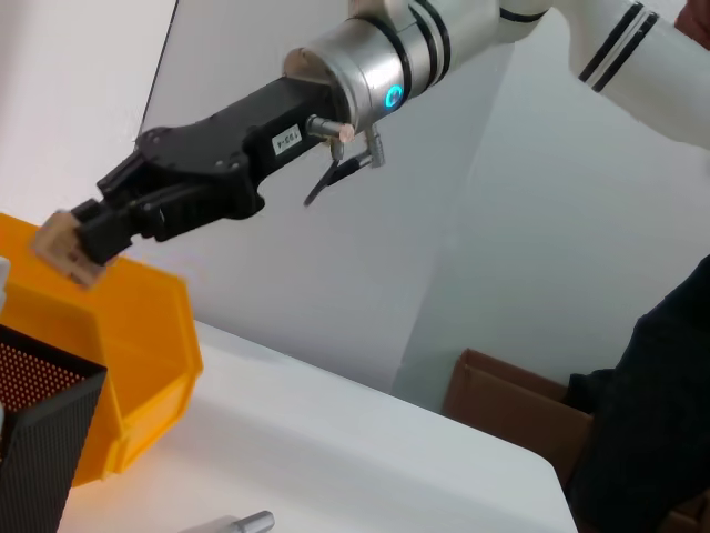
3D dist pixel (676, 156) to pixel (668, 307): 149 cm
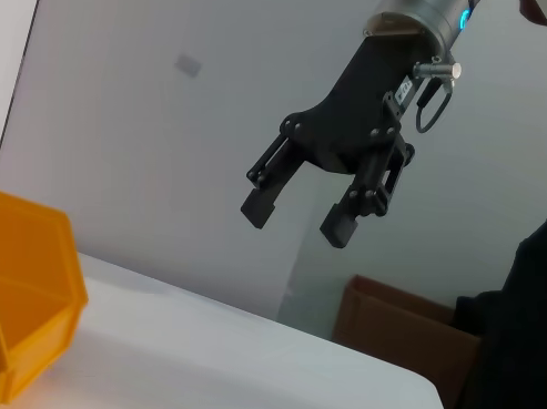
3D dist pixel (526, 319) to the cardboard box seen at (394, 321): 128 cm
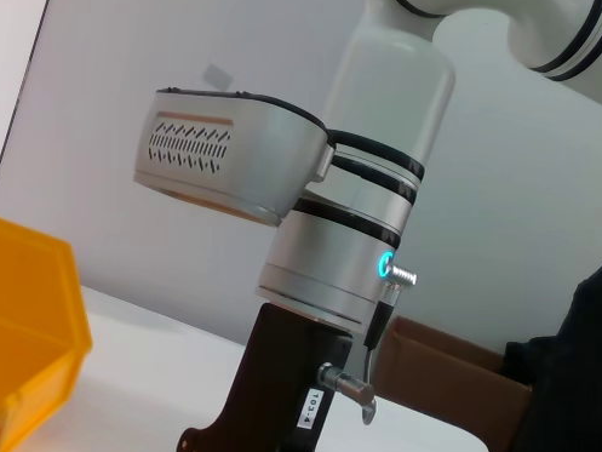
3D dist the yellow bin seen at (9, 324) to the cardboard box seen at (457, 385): 205 cm
